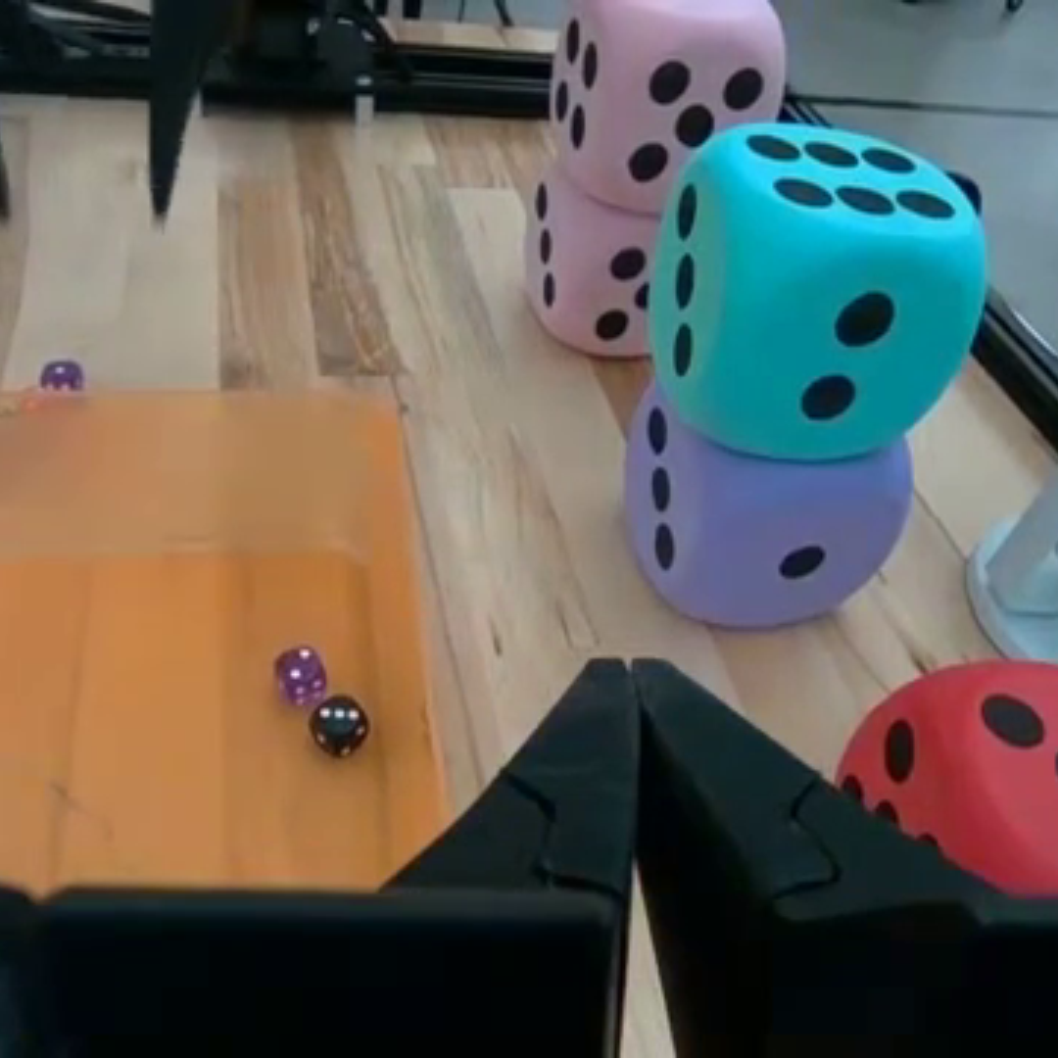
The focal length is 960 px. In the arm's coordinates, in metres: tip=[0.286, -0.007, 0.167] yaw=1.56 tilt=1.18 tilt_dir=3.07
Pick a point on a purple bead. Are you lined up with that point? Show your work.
Purple bead: pixel (298, 674)
Spot straight below the gripper: below the image
Error right in the image ≈ -0.064 m
Error up in the image ≈ 0.127 m
Image right, in the arm's axes = (cos(yaw), sin(yaw)) = (cos(1.56), sin(1.56)) = (0.011, 1.000)
Image up, in the arm's axes = (-sin(yaw), cos(yaw)) = (-1.000, 0.011)
Move = error right × image right + error up × image up = -0.064 × (0.011, 1.000) + 0.127 × (-1.000, 0.011) = (-0.128, -0.063) m
New position = tip + move = (0.286, -0.007) + (-0.128, -0.063) = (0.158, -0.070) m
Length of the move = √((-0.128)² + (-0.063)²) = 0.143 m
Lined up (within 0.02 m)? 0.143 ≥ 0.02, so no
